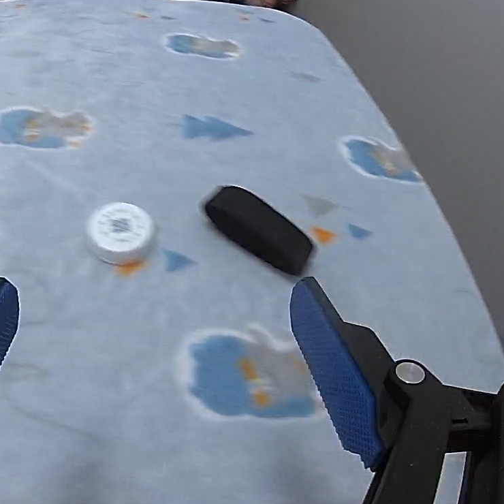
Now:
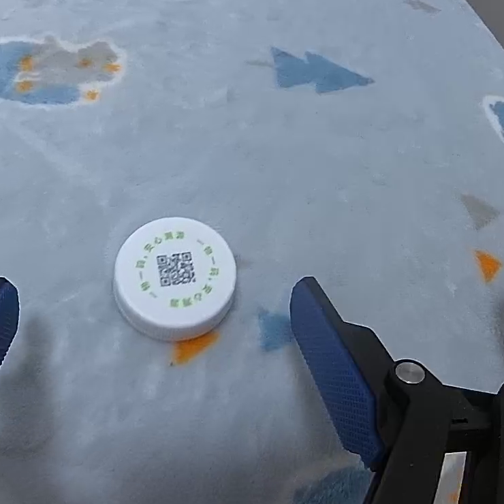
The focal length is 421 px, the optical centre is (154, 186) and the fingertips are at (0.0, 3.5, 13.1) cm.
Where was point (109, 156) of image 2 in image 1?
[83, 177]
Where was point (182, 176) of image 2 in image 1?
[124, 187]
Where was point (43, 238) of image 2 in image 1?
[46, 217]
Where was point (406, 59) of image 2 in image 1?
[281, 117]
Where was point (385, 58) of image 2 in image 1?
[267, 117]
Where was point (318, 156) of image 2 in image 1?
[206, 176]
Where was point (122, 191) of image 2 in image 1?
[90, 194]
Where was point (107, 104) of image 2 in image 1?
[83, 149]
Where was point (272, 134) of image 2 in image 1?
[177, 166]
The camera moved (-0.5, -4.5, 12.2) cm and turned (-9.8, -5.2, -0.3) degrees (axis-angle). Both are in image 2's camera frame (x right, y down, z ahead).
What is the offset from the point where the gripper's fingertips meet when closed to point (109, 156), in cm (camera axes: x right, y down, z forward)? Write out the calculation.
In image 1: (83, 177)
Lens distortion: small
Corrected for the turn = (83, 177) rotated by (9.8, 5.2, 0.3) degrees = (121, 104)
Shift in y = 104 - 156 = -52 px
Pixels from centre = 104 - 186 = -82 px
Depth = (focal length * move down - pixels from centre * move ahead) / shift = (421 * (-4.5) - (-82) * 12.2) / (-52) = (-1894.5 - (-1000.4)) / (-52) = -894.1 / (-52) = 17.2 cm
Right of the camera = (x - centre x) * depth / focal length = (109 - 154) * 17.2 / 421 = -1.8 cm
Down from the camera = (y - centre y) * depth / focal length = (156 - 186) * 17.2 / 421 = -1.2 cm
Offset = (right, down, depth) - fingertips = (-1.8, -1.2, 17.2) - (0.0, 3.5, 13.1) = (-1.8, -4.7, 4.1) cm
Between the fingers? no
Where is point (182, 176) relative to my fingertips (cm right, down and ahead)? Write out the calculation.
In image 1: (124, 187)
Lens distortion: small
Corrected for the turn = (124, 187) rotated by (9.8, 5.2, 0.3) degrees = (162, 114)
Shift in y = 114 - 176 = -62 px
Pixels from centre = 114 - 186 = -72 px
Depth = (focal length * move down - pixels from centre * move ahead) / shift = (421 * (-4.5) - (-72) * 12.2) / (-62) = (-1894.5 - (-878.4)) / (-62) = -1016.1 / (-62) = 16.4 cm
Right of the camera = (x - centre x) * depth / focal length = (182 - 154) * 16.4 / 421 = 1.1 cm
Down from the camera = (y - centre y) * depth / focal length = (176 - 186) * 16.4 / 421 = -0.4 cm
Offset = (right, down, depth) - fingertips = (1.1, -0.4, 16.4) - (0.0, 3.5, 13.1) = (1.1, -3.9, 3.3) cm
Between the fingers? no
